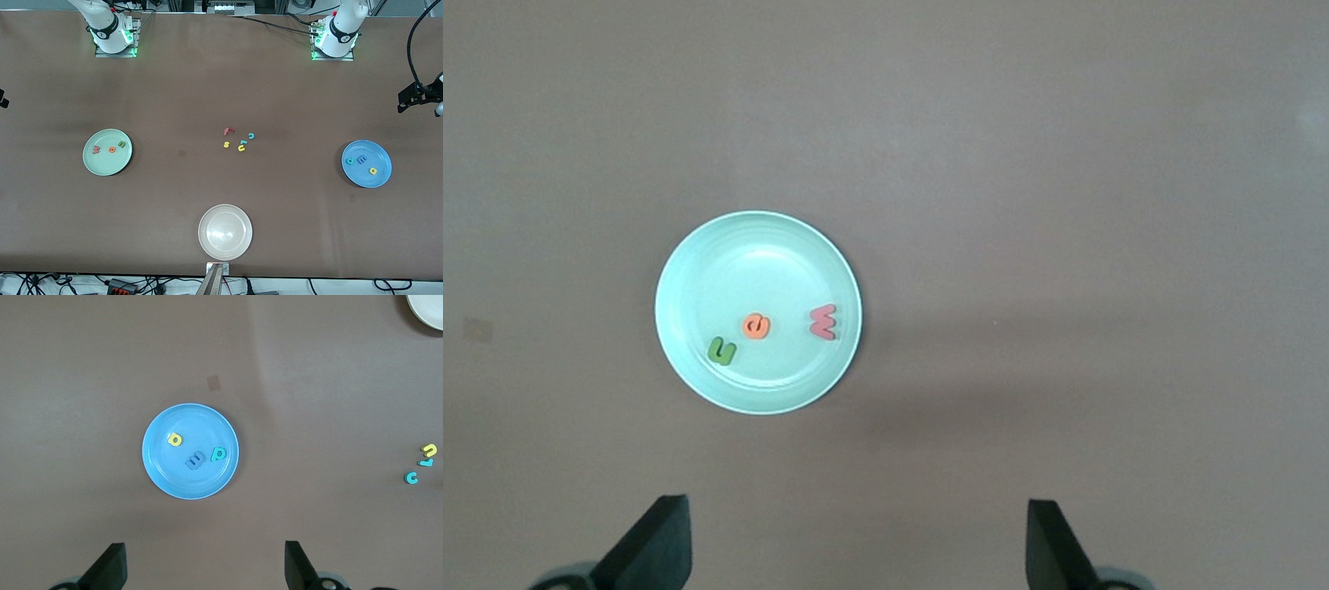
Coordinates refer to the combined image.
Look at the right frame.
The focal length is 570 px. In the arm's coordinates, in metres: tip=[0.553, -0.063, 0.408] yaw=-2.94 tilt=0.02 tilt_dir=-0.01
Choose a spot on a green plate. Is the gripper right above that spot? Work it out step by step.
Green plate: at (759, 264)
Where the gripper would land: (895, 317)
Offset right in the image: about -0.134 m
Offset up in the image: about 0.054 m
Image right, in the arm's axes = (cos(yaw), sin(yaw)) = (cos(-2.94), sin(-2.94)) = (-0.980, -0.200)
Image up, in the arm's axes = (-sin(yaw), cos(yaw)) = (0.200, -0.980)
Move = offset right * image right + offset up * image up = -0.134 * (-0.980, -0.200) + 0.054 * (0.200, -0.980) = (0.142, -0.026) m
Target = tip + move = (0.553, -0.063) + (0.142, -0.026) = (0.695, -0.089) m
Length of the move = sqrt(0.142^2 + (-0.026)^2) = 0.144 m
Lined up (within 0.02 m)? 0.144 >= 0.02, so no
